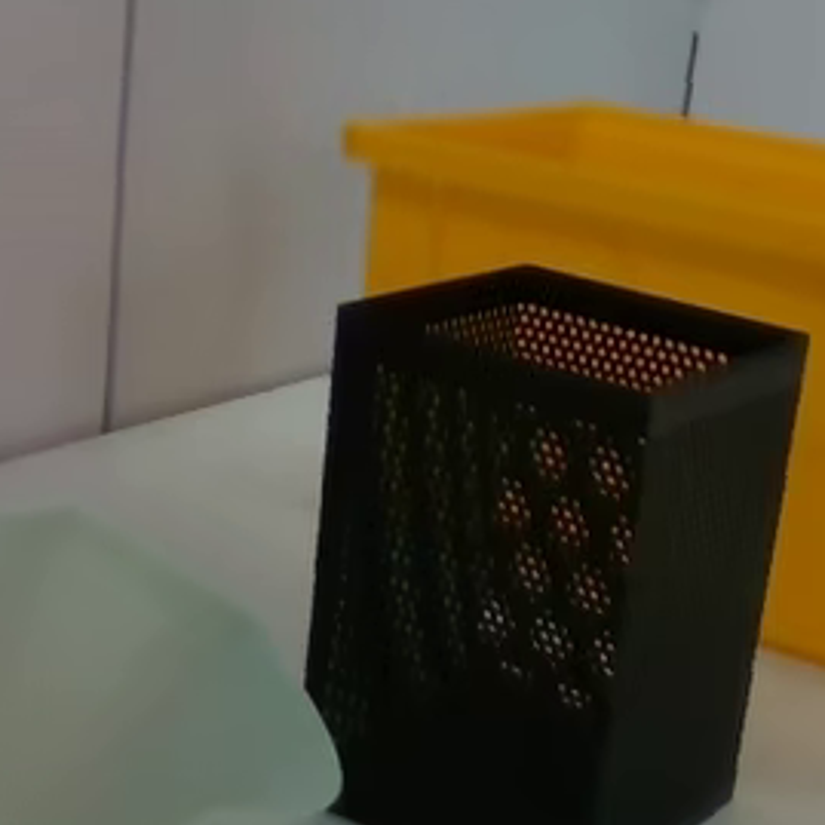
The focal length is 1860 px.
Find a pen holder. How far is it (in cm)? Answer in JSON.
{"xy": [553, 449], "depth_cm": 34.3}
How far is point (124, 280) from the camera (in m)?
0.611
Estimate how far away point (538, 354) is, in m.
0.422
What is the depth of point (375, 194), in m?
0.533
